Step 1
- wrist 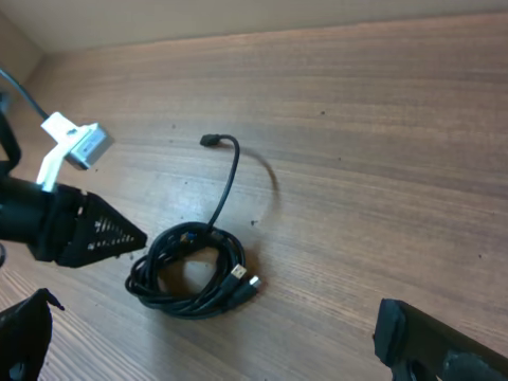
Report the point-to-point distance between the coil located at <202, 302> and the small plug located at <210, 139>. 8.9 inches
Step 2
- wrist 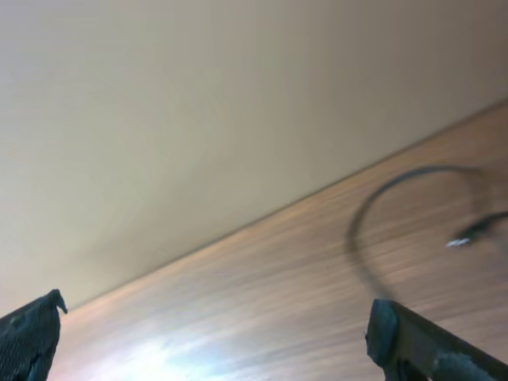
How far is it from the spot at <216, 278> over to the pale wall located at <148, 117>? 12.8 inches
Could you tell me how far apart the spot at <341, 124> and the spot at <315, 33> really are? 6.0 inches
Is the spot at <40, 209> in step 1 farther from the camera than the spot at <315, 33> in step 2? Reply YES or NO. NO
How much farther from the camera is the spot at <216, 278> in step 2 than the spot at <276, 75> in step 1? 4.6 inches
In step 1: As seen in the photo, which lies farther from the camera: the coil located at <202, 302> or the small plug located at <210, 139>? The small plug
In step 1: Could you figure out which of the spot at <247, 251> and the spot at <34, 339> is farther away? The spot at <247, 251>
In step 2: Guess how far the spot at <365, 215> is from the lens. 21.6 inches
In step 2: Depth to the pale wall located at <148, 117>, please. 16.9 inches
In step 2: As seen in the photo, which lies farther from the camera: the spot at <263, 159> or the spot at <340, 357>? The spot at <263, 159>
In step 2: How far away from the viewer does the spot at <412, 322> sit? 3.2 inches
